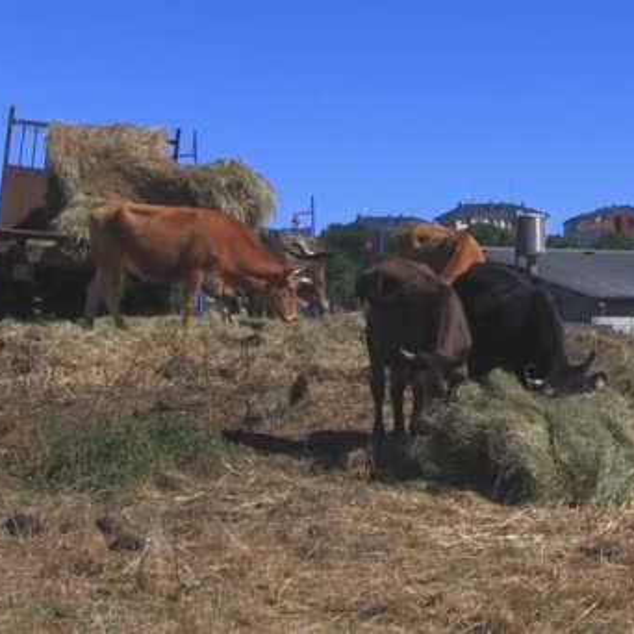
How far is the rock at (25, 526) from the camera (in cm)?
707.8
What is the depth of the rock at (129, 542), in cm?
678.9
